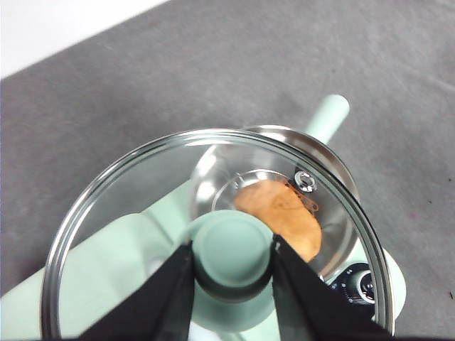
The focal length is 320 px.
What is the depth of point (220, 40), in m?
0.540
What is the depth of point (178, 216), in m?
0.334
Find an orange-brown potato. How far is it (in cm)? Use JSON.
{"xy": [266, 199], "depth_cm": 27.6}
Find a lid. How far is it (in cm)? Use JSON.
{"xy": [122, 218], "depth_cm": 32.8}
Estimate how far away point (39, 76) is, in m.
0.482
